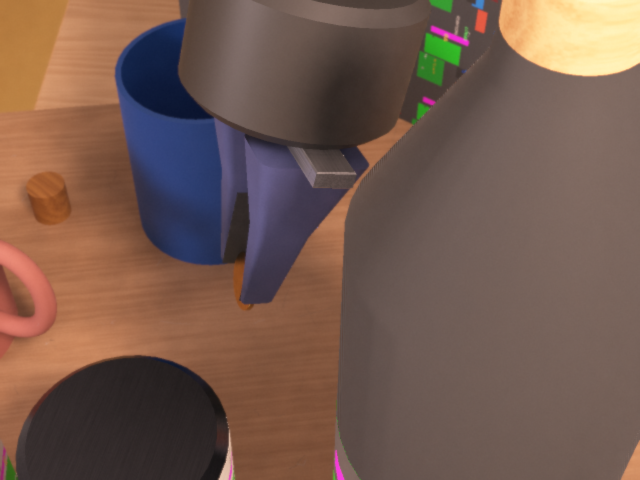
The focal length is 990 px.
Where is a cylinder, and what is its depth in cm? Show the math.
Position in the image: (48, 198)
Opposite edges: (41, 172), (56, 223)
Apparent size = sqrt((56 - 41)^2 + (223 - 172)^2) = 53 px
Physical size ≈ 3.0 cm
Distance = focal length * physical size / apparent size = 990 * 3.0 / 53 = 56.0 cm
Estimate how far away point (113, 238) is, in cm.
55.4
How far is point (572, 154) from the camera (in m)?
0.195
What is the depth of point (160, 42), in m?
0.521
